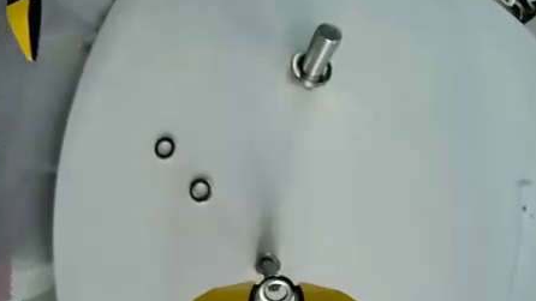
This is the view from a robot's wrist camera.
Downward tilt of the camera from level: 75°
